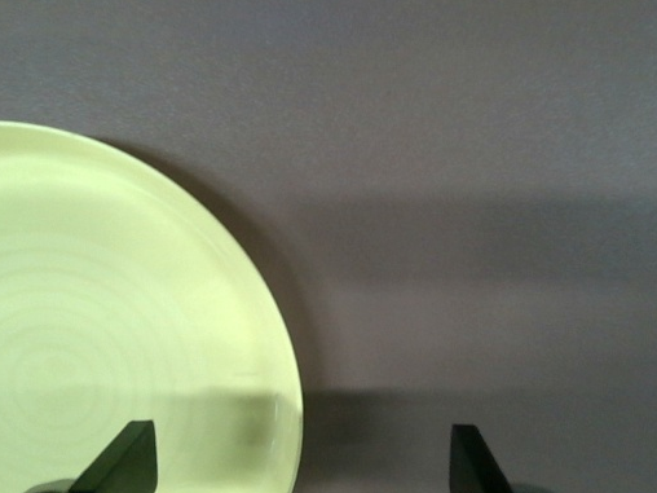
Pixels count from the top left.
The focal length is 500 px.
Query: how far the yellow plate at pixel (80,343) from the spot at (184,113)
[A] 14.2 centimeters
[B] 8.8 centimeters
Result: B
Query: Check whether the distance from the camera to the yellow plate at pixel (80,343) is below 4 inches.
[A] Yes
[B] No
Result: B
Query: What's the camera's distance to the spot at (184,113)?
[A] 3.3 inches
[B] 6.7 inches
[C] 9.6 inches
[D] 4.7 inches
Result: B
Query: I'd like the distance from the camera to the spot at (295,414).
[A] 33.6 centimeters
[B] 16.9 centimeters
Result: B
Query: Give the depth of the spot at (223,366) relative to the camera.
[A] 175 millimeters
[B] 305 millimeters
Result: A
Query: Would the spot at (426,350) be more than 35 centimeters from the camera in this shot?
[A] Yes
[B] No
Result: B
